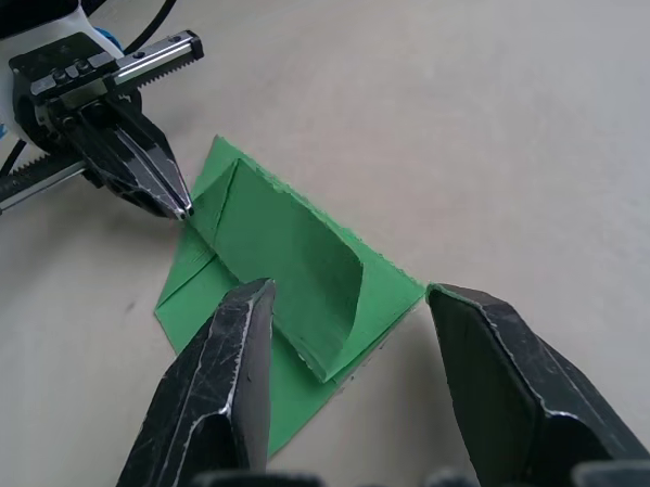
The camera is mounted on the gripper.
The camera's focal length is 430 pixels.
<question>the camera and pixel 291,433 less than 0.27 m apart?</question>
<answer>yes</answer>
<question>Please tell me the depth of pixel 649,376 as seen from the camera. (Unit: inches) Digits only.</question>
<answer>3.3</answer>
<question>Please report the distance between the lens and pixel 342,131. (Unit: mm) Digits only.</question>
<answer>165</answer>
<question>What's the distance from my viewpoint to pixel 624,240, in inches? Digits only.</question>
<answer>3.9</answer>
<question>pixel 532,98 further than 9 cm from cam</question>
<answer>yes</answer>
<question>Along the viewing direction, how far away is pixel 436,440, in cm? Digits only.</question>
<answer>9.5</answer>
